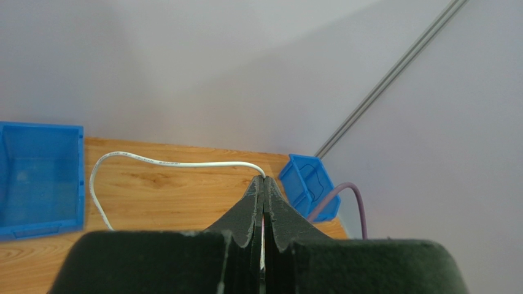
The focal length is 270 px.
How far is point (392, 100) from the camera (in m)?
0.98
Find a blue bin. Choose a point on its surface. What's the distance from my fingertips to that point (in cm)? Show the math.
Where the fingertips would meet: pixel (263, 182), depth ≈ 14.9 cm
Blue bin: pixel (42, 193), depth ≈ 61.0 cm
Ahead = object depth - fingertip depth = 61.0 - 14.9 = 46.1 cm
Right of the fingertips ≈ -51.8 cm
Down from the fingertips ≈ 8.4 cm
Total distance = √(ahead² + right² + down²) = √(46.1² + (-51.8)² + 8.4²) = 69.8 cm
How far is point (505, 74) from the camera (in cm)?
71.0
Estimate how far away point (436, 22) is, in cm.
84.9
